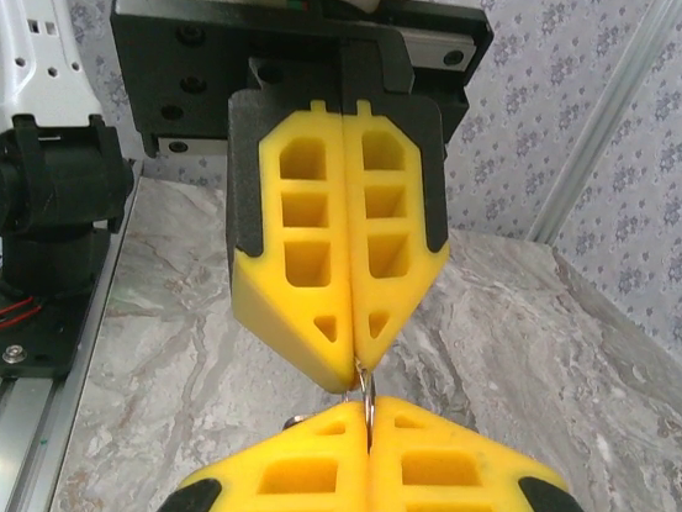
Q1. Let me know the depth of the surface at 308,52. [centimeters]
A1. 12.1 centimeters

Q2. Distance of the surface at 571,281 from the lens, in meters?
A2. 0.771 meters

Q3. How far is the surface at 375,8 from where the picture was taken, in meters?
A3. 0.133 meters

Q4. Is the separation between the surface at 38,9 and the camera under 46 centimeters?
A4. yes

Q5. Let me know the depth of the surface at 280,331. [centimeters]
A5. 10.8 centimeters

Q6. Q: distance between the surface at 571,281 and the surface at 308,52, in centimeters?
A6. 76.2 centimeters

